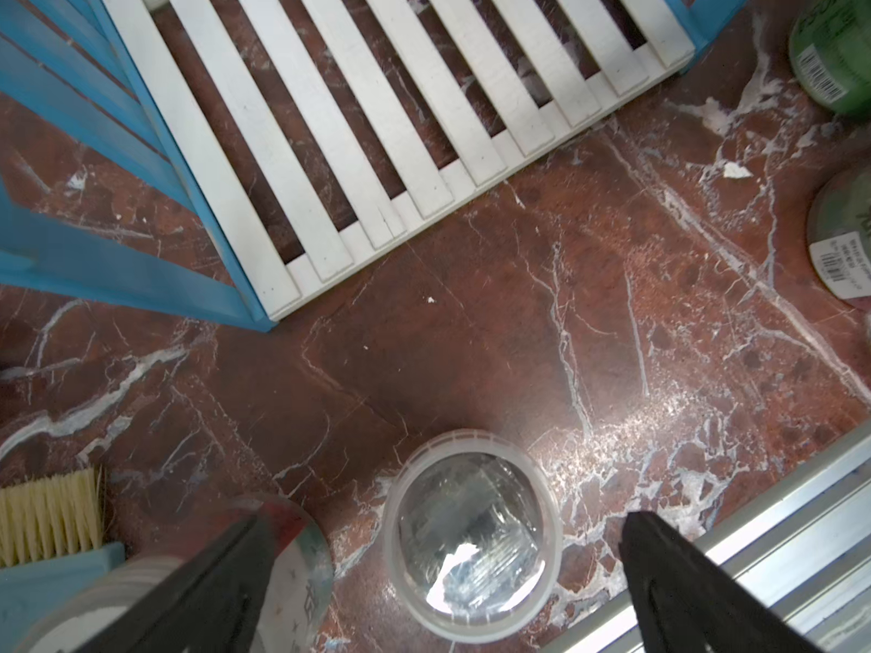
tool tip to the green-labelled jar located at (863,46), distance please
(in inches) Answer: 11.9
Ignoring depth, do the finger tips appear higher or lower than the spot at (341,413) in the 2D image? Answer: lower
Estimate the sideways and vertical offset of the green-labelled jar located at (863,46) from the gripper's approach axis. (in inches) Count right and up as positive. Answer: [8.6, 4.9]
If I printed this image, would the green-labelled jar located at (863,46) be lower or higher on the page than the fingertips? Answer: higher
